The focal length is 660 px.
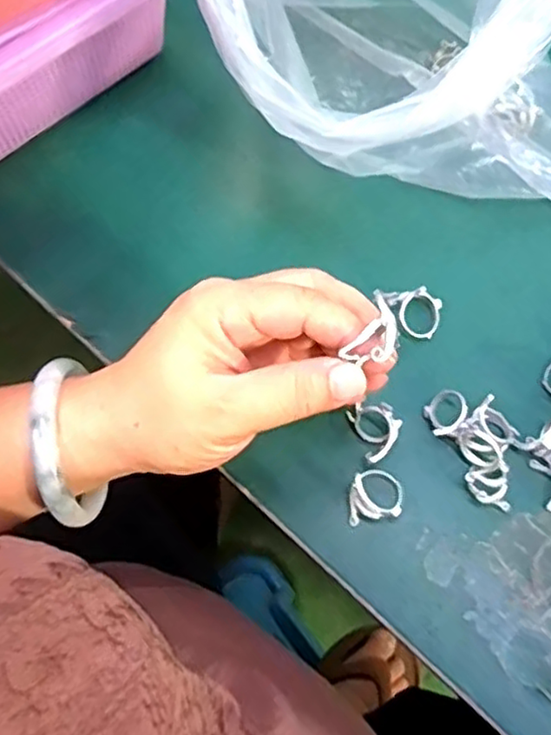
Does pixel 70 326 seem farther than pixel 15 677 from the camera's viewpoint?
Yes

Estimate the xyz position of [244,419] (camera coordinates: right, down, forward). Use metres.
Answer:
(-0.011, 0.018, 0.249)

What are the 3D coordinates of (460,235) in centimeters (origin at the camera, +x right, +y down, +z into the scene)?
(11.3, -8.0, 38.7)

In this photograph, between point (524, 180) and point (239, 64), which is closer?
point (239, 64)

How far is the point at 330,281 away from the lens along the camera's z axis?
270mm

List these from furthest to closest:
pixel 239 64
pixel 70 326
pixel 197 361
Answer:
pixel 70 326 > pixel 239 64 > pixel 197 361

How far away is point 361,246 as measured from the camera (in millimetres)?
386

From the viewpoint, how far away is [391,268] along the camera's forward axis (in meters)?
0.381

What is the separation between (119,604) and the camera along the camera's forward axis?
0.822 ft

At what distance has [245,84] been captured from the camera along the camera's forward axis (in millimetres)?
286

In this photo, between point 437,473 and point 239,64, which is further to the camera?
point 437,473

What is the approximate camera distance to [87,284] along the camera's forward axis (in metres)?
0.389

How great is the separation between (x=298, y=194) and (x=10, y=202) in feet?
0.594

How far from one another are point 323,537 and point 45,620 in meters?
0.151

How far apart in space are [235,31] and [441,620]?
290mm

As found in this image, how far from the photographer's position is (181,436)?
0.822 feet

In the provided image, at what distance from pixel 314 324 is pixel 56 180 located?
0.251 meters

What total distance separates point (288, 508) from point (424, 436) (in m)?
0.079

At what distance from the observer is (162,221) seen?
0.399 meters

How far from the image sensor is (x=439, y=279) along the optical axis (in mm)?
378

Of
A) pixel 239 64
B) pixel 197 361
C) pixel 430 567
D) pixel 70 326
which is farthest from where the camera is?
pixel 70 326

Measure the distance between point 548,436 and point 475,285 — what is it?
98mm

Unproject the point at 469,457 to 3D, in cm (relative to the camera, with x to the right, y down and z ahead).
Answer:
(9.8, 4.4, 33.6)
